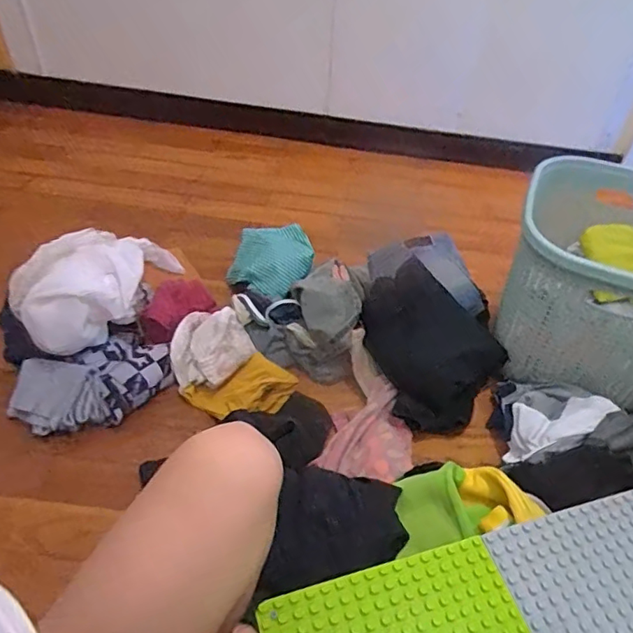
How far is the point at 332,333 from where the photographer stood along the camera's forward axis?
1.09 meters

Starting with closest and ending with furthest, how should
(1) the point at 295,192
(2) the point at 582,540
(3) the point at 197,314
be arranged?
(2) the point at 582,540 < (3) the point at 197,314 < (1) the point at 295,192

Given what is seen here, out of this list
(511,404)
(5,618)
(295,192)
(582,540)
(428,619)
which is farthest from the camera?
(295,192)

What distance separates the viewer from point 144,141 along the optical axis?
1756 mm

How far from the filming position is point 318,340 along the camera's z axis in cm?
110.0

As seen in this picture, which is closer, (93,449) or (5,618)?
(5,618)

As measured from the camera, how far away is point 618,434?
861 millimetres

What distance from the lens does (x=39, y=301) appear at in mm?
998

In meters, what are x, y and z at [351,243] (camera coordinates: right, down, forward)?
(0.101, -0.198, 1.526)

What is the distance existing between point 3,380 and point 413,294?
2.629 ft

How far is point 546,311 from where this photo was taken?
986 mm

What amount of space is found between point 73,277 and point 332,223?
764 mm

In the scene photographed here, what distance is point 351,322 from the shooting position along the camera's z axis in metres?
1.09

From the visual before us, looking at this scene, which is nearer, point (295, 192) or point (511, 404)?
point (511, 404)

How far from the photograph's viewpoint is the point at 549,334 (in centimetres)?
99.9

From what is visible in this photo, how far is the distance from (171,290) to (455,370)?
0.60 m

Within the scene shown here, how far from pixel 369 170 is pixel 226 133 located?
469mm

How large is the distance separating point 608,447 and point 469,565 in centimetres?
44.9

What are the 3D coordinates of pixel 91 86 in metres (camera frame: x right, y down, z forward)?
(-0.715, -0.733, 1.890)

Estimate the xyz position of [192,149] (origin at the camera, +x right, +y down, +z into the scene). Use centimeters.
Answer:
(-37.5, -50.9, 176.5)

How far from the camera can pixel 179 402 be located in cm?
106.3

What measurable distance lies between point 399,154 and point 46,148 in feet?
3.43

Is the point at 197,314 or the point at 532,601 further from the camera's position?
the point at 197,314
